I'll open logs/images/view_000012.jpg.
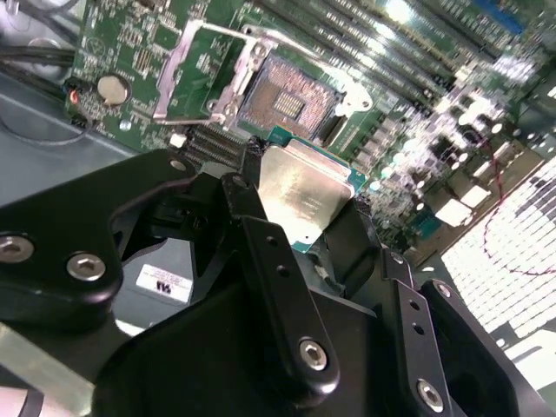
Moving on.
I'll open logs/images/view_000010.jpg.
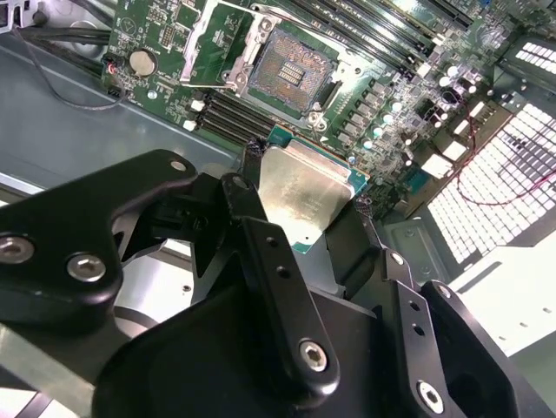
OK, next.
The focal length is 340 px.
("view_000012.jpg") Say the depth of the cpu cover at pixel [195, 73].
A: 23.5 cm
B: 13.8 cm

A

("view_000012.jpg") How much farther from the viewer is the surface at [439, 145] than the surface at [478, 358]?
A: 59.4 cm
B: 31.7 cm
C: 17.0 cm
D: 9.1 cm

C

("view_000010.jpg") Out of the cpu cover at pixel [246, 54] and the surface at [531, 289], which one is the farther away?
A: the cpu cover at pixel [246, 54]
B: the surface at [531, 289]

B

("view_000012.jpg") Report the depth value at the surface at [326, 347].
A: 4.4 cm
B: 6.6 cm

B

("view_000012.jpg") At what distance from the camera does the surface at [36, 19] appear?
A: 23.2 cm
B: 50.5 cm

A

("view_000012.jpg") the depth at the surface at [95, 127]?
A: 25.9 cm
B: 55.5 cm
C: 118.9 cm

A

